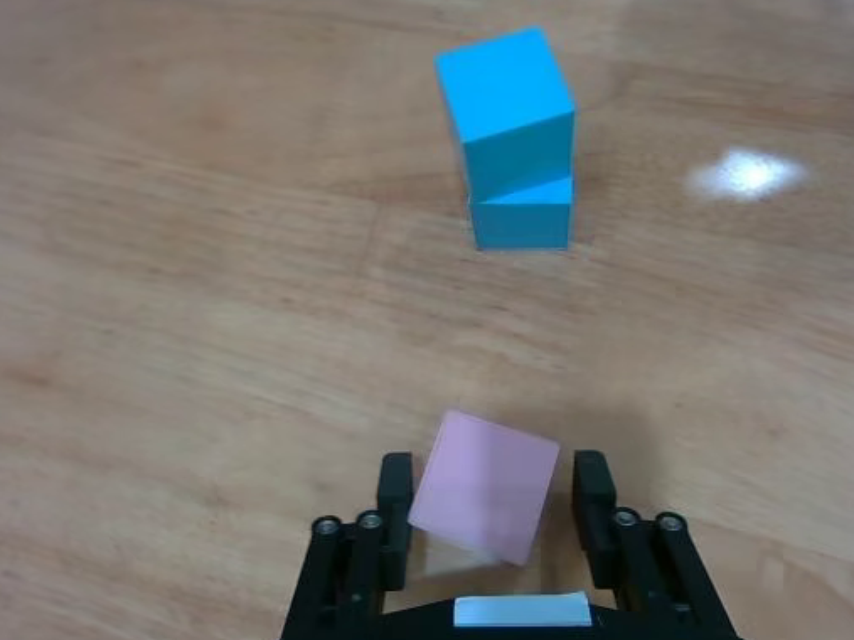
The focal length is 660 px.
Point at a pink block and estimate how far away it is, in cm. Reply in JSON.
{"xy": [484, 489], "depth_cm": 16.1}
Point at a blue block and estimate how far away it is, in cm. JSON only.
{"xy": [506, 95], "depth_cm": 17.0}
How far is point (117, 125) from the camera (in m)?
0.260
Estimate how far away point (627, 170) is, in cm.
22.5
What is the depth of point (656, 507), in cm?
18.5
